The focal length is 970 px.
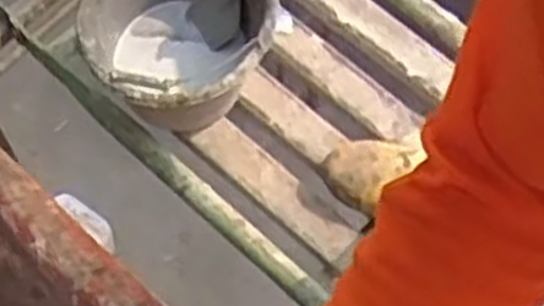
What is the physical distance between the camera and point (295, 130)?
1.55m

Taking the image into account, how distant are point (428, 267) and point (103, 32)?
1080 mm

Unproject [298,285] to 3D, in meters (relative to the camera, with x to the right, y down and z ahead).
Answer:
(0.039, 0.198, 1.447)

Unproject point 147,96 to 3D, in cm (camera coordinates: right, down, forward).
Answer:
(-16.7, -7.6, 130.9)

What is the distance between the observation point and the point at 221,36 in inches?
60.56

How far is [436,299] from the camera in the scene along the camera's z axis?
49.1 centimetres

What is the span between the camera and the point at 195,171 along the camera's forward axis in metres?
1.48

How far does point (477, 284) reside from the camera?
19.28 inches

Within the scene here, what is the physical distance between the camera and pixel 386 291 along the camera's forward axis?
49.6cm

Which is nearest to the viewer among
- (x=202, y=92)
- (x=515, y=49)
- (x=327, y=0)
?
(x=515, y=49)

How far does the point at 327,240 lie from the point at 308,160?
0.14 meters

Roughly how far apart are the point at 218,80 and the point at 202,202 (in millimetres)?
235

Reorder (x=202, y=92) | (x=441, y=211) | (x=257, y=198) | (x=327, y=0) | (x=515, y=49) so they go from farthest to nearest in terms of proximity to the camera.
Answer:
1. (x=327, y=0)
2. (x=257, y=198)
3. (x=202, y=92)
4. (x=441, y=211)
5. (x=515, y=49)

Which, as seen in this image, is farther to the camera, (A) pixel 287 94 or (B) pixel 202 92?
(A) pixel 287 94

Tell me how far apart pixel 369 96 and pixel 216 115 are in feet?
0.83

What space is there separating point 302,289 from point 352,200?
0.15 m

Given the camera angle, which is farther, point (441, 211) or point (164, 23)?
point (164, 23)

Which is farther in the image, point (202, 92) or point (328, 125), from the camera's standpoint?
point (328, 125)

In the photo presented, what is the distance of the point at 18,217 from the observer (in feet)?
1.02

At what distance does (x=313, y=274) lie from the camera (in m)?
1.45

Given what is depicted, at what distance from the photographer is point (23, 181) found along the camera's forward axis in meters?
0.33

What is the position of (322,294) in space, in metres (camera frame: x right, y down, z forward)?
(0.076, 0.211, 1.454)

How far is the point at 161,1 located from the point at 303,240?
445 mm
